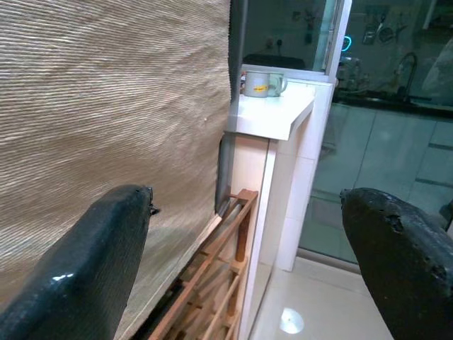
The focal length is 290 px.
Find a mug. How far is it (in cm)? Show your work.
Pixel: (257, 81)
Edges: (245, 83), (268, 85)
Size in pixels = √((268 - 245)² + (85 - 83)²) = 23 px
Actual size ≈ 7.6 cm
Depth = focal length · actual size / size in pixels = 290 · 7.6 / 23 = 95.8 cm
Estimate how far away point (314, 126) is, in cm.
98.8
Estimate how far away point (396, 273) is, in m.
0.072
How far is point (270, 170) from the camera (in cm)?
61.9
